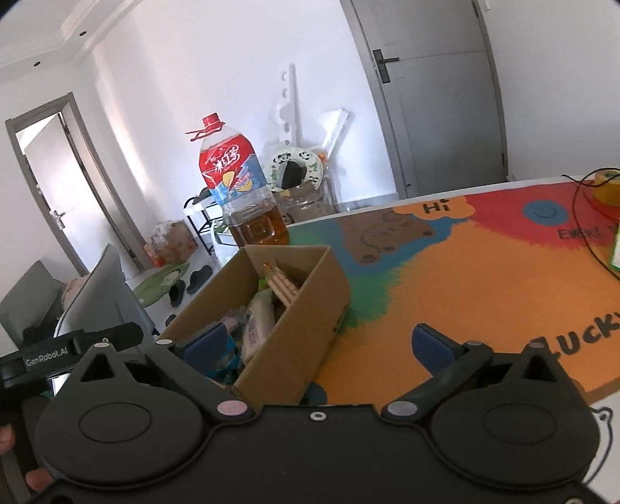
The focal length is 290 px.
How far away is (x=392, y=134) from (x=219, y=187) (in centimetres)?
162.0

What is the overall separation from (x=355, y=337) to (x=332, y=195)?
1755 millimetres

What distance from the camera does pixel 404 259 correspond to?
0.440 m

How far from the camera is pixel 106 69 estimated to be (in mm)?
1650

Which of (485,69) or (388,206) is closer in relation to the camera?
(388,206)

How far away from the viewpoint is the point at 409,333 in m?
0.326

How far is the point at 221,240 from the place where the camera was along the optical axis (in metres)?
1.961

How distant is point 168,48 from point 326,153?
4.997ft

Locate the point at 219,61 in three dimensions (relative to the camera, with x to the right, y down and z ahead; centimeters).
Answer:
(-69.4, -137.0, 161.8)

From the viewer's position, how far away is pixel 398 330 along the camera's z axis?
33.5cm

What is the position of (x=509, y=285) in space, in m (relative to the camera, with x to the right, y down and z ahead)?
(0.252, 0.040, 0.321)

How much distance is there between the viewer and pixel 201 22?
1429 millimetres

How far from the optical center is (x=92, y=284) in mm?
437

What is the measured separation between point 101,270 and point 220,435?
61.3 cm

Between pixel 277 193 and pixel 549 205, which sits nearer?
pixel 549 205

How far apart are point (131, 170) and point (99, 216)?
1.979 feet

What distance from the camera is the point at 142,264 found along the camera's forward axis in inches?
104.62

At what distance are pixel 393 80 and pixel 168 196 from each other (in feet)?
6.981

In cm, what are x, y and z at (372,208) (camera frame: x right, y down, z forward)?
(11.6, -10.1, 61.2)

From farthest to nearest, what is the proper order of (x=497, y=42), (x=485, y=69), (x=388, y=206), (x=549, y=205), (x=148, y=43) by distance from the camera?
(x=148, y=43) > (x=485, y=69) > (x=497, y=42) > (x=388, y=206) > (x=549, y=205)

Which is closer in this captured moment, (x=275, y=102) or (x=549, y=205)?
(x=549, y=205)

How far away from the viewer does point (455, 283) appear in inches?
14.27

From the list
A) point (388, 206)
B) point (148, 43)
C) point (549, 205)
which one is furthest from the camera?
point (148, 43)
